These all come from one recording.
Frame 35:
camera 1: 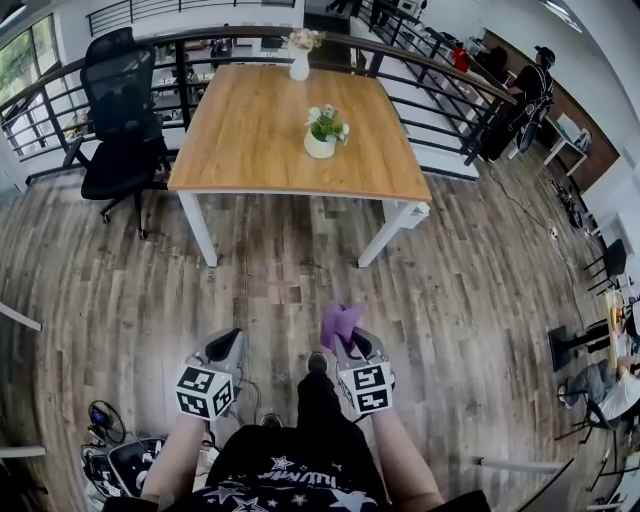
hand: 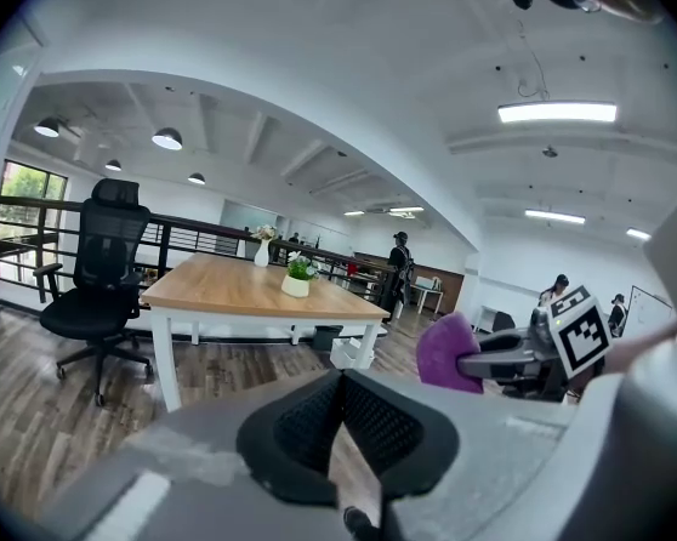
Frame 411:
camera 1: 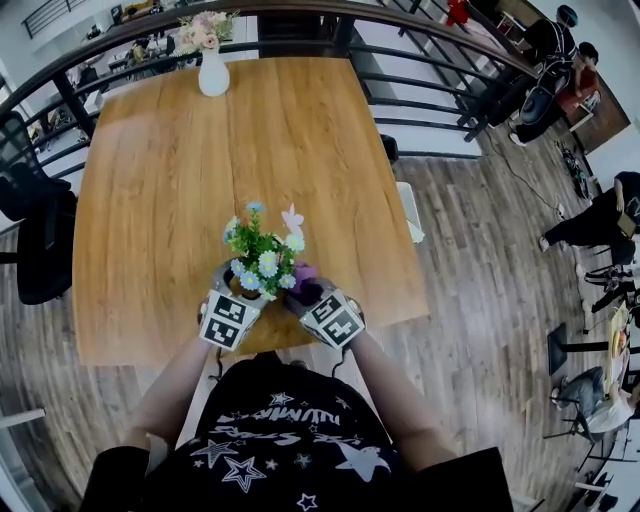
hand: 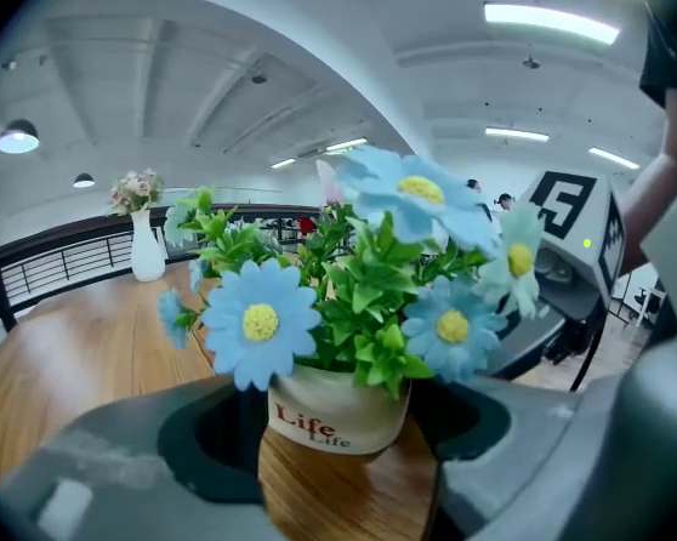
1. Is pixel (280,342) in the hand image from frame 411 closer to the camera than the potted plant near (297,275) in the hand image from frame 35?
yes
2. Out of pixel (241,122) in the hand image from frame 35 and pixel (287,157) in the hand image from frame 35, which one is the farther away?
pixel (287,157) in the hand image from frame 35
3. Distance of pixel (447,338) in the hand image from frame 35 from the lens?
approximately 0.23 m
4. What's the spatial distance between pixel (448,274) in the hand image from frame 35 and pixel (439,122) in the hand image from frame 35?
approximately 4.19 m
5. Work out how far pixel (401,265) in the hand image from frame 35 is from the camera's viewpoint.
approximately 2.99 m
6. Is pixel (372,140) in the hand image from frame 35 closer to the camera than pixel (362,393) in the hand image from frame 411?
no
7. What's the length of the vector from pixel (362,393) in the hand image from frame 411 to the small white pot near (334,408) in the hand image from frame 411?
approximately 0.02 m
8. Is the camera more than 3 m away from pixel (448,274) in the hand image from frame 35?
yes
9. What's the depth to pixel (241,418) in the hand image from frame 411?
approximately 0.07 m
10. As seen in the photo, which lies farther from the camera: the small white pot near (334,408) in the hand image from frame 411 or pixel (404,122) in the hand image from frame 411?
pixel (404,122) in the hand image from frame 411
